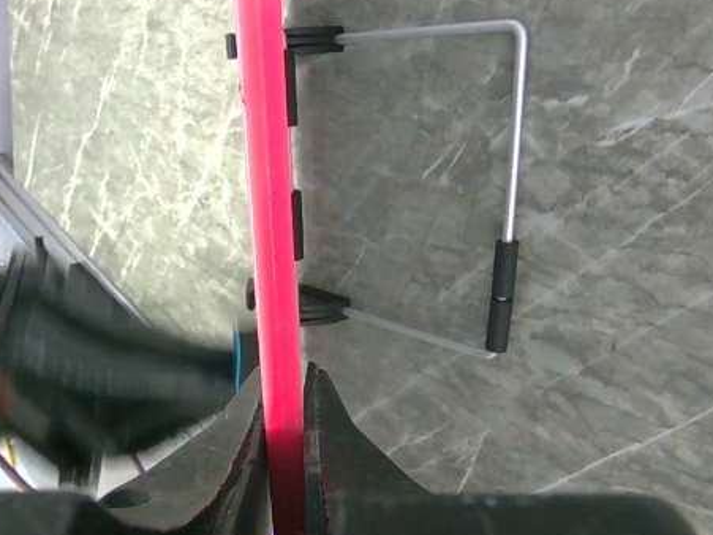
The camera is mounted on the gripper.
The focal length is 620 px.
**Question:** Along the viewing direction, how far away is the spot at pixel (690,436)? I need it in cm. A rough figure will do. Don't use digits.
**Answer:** Twenty-six centimetres.

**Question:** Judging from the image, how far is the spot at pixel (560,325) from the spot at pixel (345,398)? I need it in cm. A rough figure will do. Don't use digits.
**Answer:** Sixteen centimetres.

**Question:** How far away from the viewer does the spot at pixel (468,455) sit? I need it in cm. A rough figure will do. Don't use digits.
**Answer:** Thirty-four centimetres.

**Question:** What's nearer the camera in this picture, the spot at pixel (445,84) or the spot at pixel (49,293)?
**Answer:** The spot at pixel (49,293).

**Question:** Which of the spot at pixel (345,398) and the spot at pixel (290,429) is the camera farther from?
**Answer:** The spot at pixel (345,398).

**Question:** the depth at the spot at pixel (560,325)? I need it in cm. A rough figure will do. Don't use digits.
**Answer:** Twenty-nine centimetres.

